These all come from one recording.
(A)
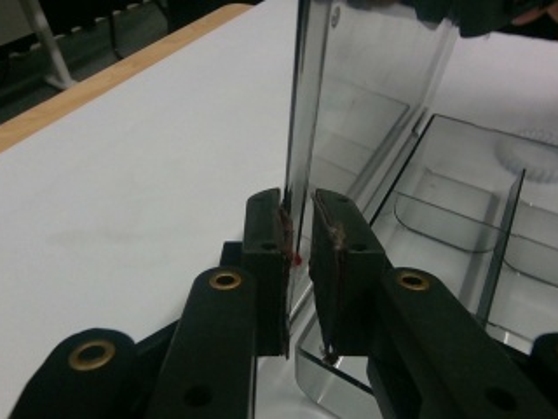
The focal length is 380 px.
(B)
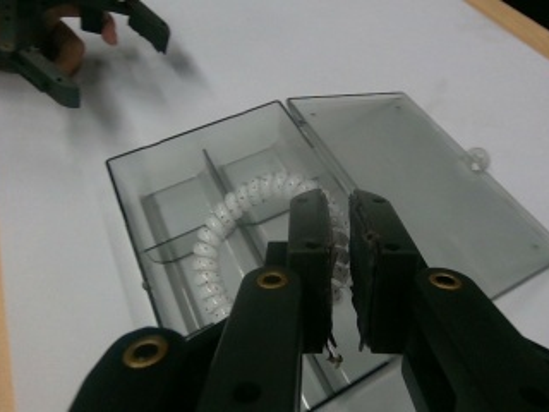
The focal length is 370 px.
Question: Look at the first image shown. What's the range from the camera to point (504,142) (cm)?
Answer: Roughly 23.3 centimeters

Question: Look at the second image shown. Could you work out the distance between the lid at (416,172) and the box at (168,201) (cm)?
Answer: Roughly 18.6 centimeters

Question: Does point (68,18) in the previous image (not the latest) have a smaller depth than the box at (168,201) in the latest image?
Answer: Nope

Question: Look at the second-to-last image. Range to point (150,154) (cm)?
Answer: Roughly 29.3 centimeters

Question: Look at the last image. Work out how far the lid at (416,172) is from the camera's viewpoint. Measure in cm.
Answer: Roughly 28.1 centimeters

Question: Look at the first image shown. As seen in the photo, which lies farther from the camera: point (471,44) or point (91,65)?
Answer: Point (91,65)

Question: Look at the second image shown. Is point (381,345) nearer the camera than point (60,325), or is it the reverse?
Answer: Point (381,345)

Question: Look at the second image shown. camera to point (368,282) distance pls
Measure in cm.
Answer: Roughly 7.8 centimeters

